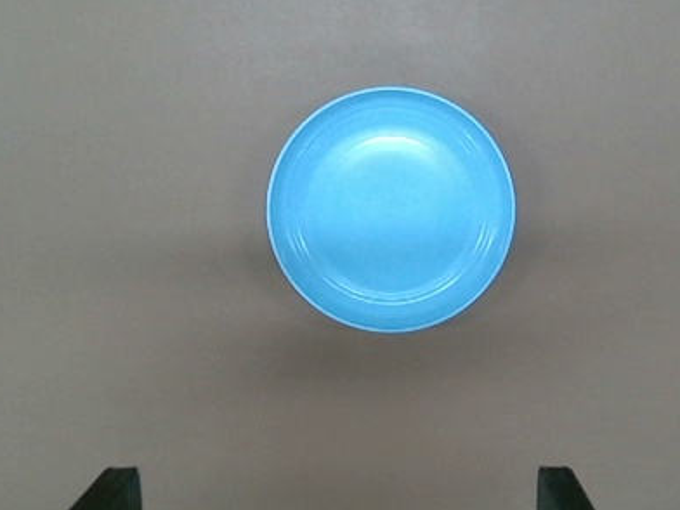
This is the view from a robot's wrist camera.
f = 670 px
Prompt: fingertips to the blue plate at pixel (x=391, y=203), forward component along the gripper's axis only? Give it in cm. No need to be exact.
Response: 40 cm

Prompt: What would it take, sideways and vertically, for the arm to point at the blue plate? Give it in cm. No need to be exact.
Response: Right: 2 cm, up: 5 cm

